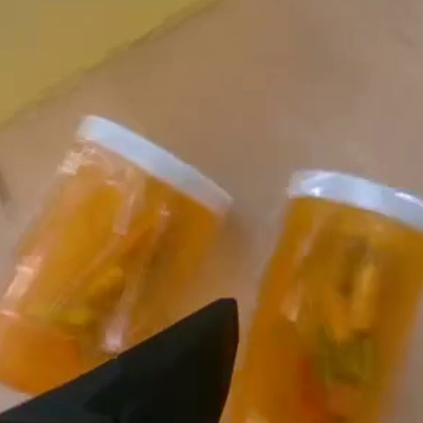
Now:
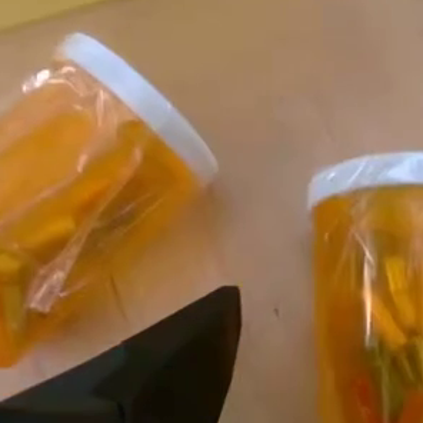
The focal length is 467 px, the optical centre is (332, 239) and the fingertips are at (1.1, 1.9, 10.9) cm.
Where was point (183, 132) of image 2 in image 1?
[199, 182]
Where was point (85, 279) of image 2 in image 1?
[141, 316]
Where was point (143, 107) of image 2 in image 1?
[163, 171]
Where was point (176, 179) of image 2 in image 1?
[199, 219]
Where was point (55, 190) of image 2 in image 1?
[105, 252]
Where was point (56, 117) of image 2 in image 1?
[94, 194]
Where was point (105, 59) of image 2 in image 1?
[120, 135]
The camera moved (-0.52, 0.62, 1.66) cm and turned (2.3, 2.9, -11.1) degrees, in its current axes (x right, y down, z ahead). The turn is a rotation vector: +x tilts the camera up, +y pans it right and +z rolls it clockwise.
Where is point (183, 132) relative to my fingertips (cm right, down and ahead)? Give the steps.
In image 1: (199, 182)
Lens distortion: small
Corrected for the turn = (199, 182) rotated by (-2.3, -2.9, 11.1) degrees = (186, 173)
Disparity in y = 173 - 132 = 41 px
Pixels from centre = 173 - 239 = -66 px
Depth = (focal length * move down - pixels from centre * move ahead) / disparity = (467 * 0.62 - (-66) * 1.66) / 41 = (289.54 - (-109.56)) / 41 = 399.1 / 41 = 9.7 cm
Right of the camera = (x - centre x) * depth / focal length = (183 - 332) * 9.7 / 467 = -3.1 cm
Down from the camera = (y - centre y) * depth / focal length = (132 - 239) * 9.7 / 467 = -2.2 cm
From the fingertips = (right, down, depth) - fingertips = (-3.1, -2.2, 9.7) - (1.1, 1.9, 10.9) = (-4.2, -4.1, -1.2) cm
Would closing now pinch that exact spot? no
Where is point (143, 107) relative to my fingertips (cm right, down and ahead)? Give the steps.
In image 1: (163, 171)
Lens distortion: small
Corrected for the turn = (163, 171) rotated by (-2.3, -2.9, 11.1) degrees = (152, 155)
Disparity in y = 155 - 107 = 48 px
Pixels from centre = 155 - 239 = -84 px
Depth = (focal length * move down - pixels from centre * move ahead) / disparity = (467 * 0.62 - (-84) * 1.66) / 48 = (289.54 - (-139.44)) / 48 = 428.98 / 48 = 8.9 cm
Right of the camera = (x - centre x) * depth / focal length = (143 - 332) * 8.9 / 467 = -3.6 cm
Down from the camera = (y - centre y) * depth / focal length = (107 - 239) * 8.9 / 467 = -2.5 cm
From the fingertips = (right, down, depth) - fingertips = (-3.6, -2.5, 8.9) - (1.1, 1.9, 10.9) = (-4.7, -4.4, -2.0) cm
Would closing now pinch that exact spot? no
